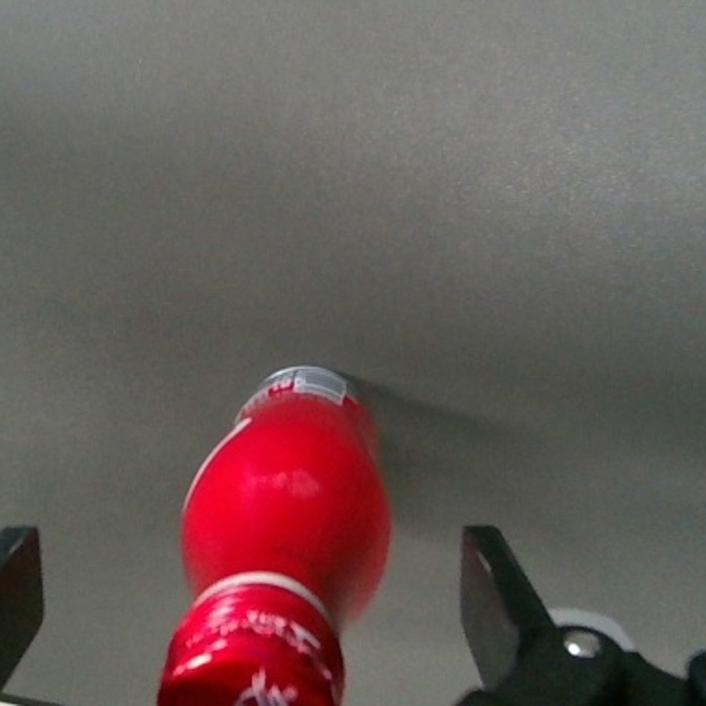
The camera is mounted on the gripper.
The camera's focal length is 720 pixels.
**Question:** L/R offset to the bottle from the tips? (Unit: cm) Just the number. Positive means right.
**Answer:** 0.9

